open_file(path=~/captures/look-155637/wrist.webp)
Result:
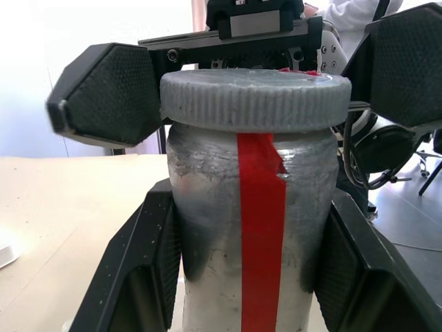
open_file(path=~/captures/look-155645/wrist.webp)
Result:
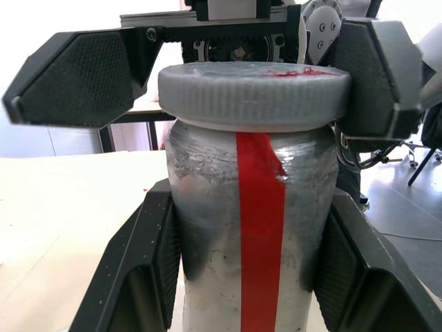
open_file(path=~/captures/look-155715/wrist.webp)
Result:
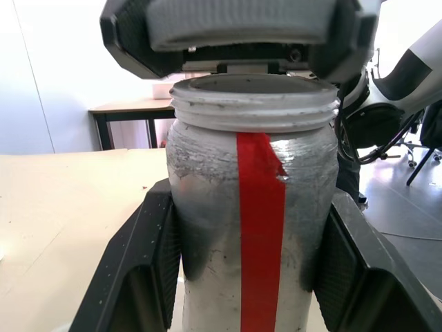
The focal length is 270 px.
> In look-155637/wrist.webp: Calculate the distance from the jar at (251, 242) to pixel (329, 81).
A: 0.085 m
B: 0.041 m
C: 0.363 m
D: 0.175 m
B: 0.041 m
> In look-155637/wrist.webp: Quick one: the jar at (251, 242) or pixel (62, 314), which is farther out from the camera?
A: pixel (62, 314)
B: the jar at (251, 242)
A: pixel (62, 314)
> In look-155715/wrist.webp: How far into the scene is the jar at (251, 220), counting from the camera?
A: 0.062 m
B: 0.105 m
A: 0.062 m
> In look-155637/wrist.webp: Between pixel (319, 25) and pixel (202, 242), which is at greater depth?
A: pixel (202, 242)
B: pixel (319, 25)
B: pixel (319, 25)
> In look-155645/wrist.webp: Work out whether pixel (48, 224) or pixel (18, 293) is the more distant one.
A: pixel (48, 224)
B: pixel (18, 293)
A: pixel (48, 224)
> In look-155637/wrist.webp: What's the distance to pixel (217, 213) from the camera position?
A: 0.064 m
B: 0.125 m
A: 0.064 m
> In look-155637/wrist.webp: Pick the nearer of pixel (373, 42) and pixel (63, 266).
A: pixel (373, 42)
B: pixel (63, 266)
A: pixel (373, 42)
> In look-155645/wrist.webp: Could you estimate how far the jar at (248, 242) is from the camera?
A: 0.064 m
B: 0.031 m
A: 0.064 m
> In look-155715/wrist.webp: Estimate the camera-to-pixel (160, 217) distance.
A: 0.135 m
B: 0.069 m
B: 0.069 m
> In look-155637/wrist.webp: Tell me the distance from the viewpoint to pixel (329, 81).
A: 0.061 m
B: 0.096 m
A: 0.061 m
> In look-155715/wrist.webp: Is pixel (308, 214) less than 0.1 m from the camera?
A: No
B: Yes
B: Yes
